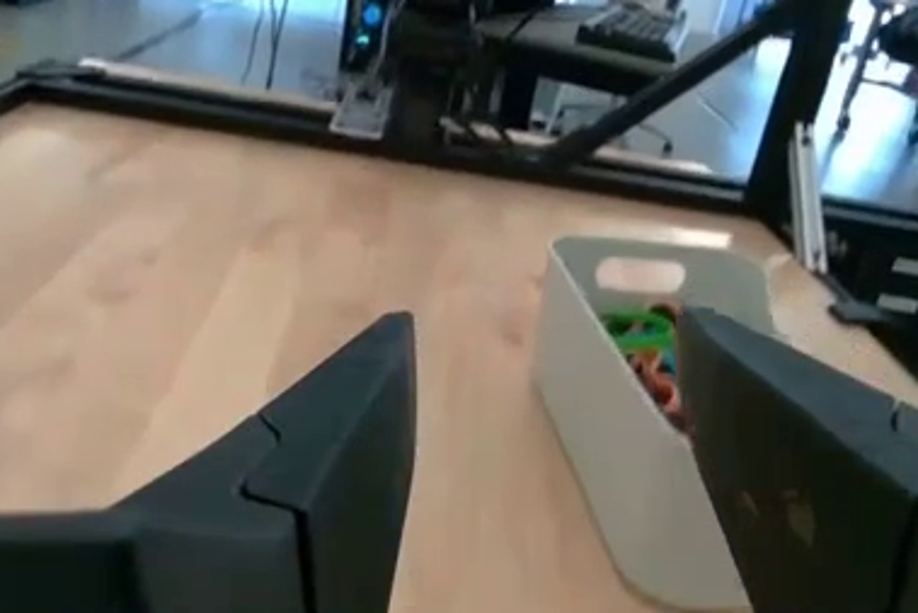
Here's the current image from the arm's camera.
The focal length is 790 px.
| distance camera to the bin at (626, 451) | 33.1 centimetres. |
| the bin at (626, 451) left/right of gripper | Right. |
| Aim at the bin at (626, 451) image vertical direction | Down. |
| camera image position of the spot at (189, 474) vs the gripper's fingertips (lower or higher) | Lower. |
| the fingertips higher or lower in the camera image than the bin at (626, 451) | Higher. |
